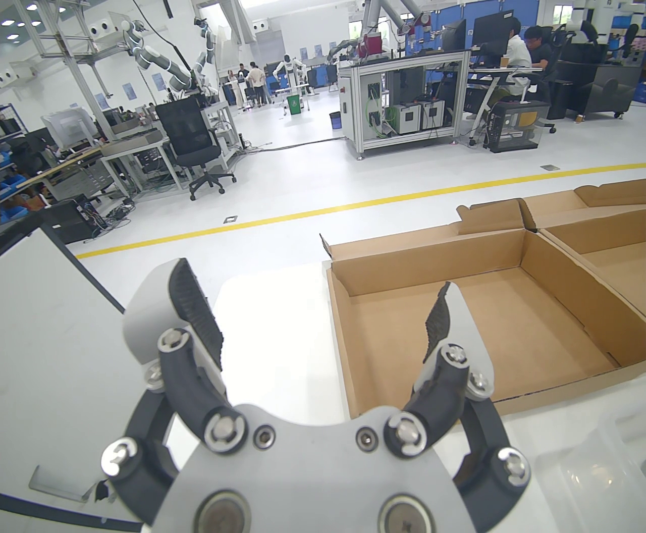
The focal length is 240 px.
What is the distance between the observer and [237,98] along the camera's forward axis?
5.53 meters

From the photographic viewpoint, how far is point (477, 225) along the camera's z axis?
0.48m

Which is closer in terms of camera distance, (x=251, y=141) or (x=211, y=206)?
(x=211, y=206)

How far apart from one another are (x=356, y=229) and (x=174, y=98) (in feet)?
10.62

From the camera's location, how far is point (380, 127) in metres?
2.83

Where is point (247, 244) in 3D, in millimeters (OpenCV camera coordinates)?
(-543, -208, 1930)

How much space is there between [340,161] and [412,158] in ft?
2.71

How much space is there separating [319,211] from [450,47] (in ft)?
8.53

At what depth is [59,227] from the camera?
2476 millimetres

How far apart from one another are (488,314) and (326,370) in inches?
9.48

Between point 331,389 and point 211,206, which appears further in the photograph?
point 211,206

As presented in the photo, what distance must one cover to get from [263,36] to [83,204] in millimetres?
5287

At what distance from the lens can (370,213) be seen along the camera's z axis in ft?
6.40

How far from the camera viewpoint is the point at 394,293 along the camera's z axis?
1.287 feet

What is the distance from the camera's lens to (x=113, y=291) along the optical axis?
1.76 meters

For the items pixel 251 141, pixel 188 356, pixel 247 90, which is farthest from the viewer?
pixel 247 90

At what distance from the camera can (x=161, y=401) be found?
7.5 cm

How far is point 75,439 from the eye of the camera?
0.35 metres

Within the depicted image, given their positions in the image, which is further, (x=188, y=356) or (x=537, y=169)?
(x=537, y=169)

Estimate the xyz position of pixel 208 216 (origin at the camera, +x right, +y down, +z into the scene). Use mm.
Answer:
(-1095, -551, 2455)

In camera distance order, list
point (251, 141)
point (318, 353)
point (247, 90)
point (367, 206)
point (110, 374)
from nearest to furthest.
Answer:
point (318, 353) < point (110, 374) < point (367, 206) < point (251, 141) < point (247, 90)

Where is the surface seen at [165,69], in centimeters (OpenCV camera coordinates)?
(-174.2, -233.1, 263.1)

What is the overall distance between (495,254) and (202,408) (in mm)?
452
